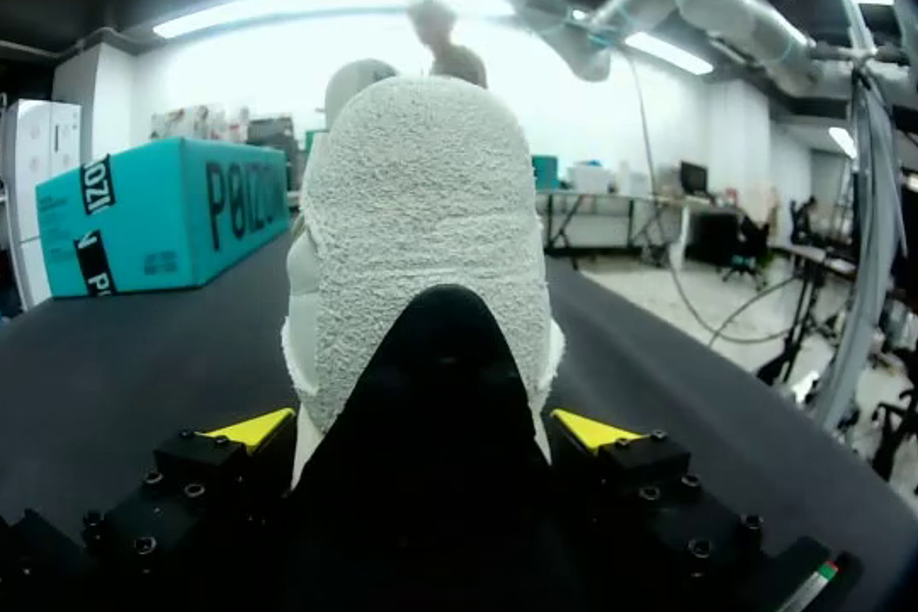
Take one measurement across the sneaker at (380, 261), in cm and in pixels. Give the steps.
Physical size ~ 6.4 cm
Edges: (287, 270), (542, 246)
Apparent size = sqrt((542 - 287)**2 + (270 - 246)**2) = 256 px
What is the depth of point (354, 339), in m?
0.078
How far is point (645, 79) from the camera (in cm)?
299.6
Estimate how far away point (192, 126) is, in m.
2.654
